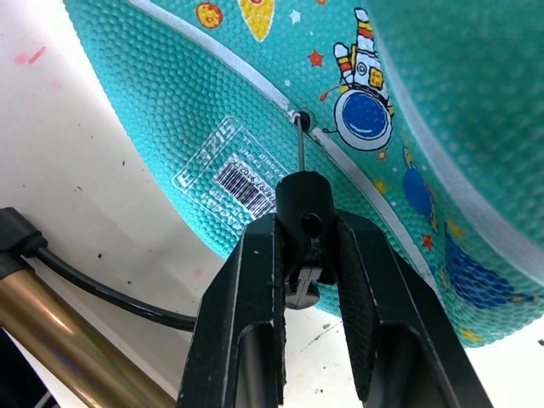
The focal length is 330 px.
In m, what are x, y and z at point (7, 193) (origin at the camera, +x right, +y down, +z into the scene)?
(-0.176, -0.005, 0.218)

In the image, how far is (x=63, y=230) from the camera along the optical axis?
21.3 centimetres

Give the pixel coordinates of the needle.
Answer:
(302, 147)

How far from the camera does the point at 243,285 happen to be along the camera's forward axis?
68 millimetres

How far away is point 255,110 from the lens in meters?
0.119

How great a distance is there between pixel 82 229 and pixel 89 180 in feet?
0.105

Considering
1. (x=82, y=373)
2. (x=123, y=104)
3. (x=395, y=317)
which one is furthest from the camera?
(x=82, y=373)

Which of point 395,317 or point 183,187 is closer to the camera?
point 395,317

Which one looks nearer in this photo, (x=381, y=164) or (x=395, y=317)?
(x=395, y=317)

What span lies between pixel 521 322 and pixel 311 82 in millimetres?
85

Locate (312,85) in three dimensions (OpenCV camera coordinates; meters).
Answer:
(0.013, -0.037, 0.106)

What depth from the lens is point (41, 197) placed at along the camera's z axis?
0.215m

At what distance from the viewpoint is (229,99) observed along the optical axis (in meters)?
0.119

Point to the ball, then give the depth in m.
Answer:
(442, 111), 0.055 m

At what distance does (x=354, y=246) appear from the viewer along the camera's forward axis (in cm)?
7.8

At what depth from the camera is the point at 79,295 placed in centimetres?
21.3

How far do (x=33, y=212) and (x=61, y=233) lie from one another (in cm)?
2.4

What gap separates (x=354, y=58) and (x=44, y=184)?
21.2 centimetres

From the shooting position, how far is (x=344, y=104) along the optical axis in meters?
0.102
